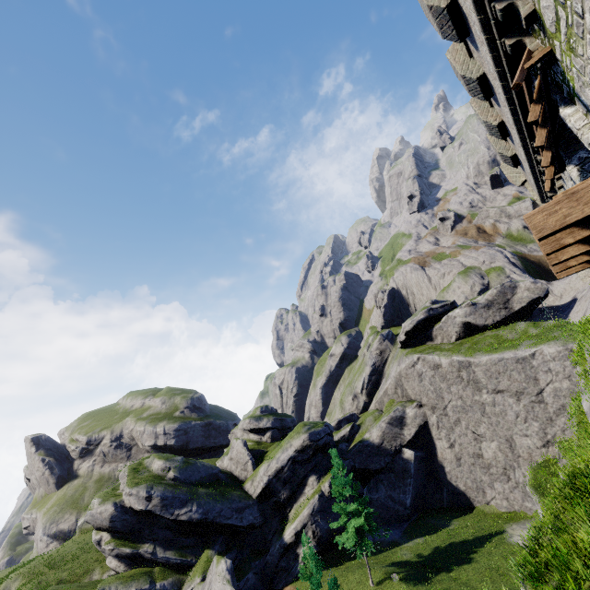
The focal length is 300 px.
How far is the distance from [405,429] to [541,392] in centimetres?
1659

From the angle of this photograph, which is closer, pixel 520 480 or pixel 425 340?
pixel 520 480

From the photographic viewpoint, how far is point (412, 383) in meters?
39.8

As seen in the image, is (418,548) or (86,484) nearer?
(418,548)

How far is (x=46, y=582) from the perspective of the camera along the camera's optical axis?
31781 millimetres

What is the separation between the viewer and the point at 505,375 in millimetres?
29438

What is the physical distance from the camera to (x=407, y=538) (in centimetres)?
3130

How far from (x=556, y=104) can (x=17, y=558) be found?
377 feet

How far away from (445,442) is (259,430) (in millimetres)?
25107

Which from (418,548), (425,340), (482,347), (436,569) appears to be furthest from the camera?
(425,340)

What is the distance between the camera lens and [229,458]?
1583 inches

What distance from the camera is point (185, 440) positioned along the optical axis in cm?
5434

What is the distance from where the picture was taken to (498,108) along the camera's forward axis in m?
11.1

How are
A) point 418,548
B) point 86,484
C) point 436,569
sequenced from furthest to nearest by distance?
1. point 86,484
2. point 418,548
3. point 436,569

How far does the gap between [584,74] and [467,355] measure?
111 feet

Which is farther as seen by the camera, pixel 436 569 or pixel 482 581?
pixel 436 569

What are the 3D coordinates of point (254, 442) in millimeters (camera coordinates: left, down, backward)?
(5858, 21480, -43094)

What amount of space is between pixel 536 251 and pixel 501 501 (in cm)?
4898

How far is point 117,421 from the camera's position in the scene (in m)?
61.1

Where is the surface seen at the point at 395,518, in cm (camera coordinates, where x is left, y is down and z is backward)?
(-1216, 2693, -3553)

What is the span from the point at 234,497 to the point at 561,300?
51136 millimetres

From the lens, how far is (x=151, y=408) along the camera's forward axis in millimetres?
62812

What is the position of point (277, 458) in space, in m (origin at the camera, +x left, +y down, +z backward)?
(2.09, 18.98, -34.22)
